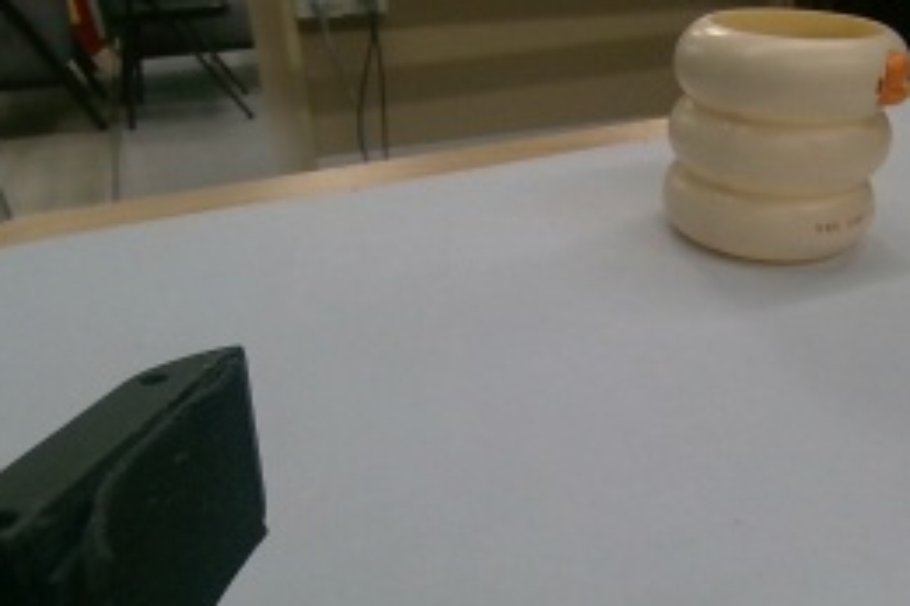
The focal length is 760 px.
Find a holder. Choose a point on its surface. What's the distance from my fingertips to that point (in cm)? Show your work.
Where the fingertips would meet: pixel (620, 374), depth: about 11.2 cm
Holder: pixel (782, 134), depth: about 32.6 cm
Ahead = object depth - fingertip depth = 32.6 - 11.2 = 21.4 cm
Right of the fingertips: about 8.9 cm
Down from the fingertips: about -9.9 cm
Total distance = sqrt(ahead^2 + right^2 + down^2) = sqrt(21.4^2 + 8.9^2 + (-9.9)^2) = 25.2 cm
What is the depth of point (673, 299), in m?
0.332
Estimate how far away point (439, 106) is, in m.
1.575
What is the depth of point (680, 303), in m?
0.328
